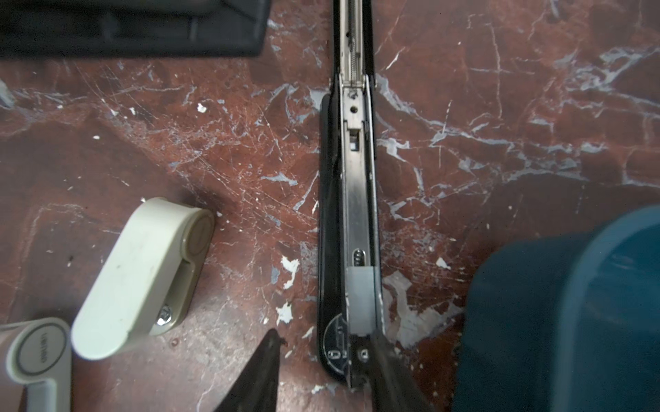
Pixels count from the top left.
is the spot at pixel (105, 295) nearer to camera compared to the spot at pixel (407, 113)
[A] No
[B] Yes
=> [B] Yes
Work out how far the spot at pixel (439, 124) is from the spot at pixel (79, 340).
[A] 11.9 cm
[B] 20.5 cm
=> [B] 20.5 cm
Find the depth of the spot at pixel (421, 344).
[A] 13.0 cm
[B] 9.2 cm
=> [A] 13.0 cm
How far is the spot at pixel (79, 340) from where the picture was taken?
[A] 9.0 cm
[B] 12.8 cm
=> [A] 9.0 cm
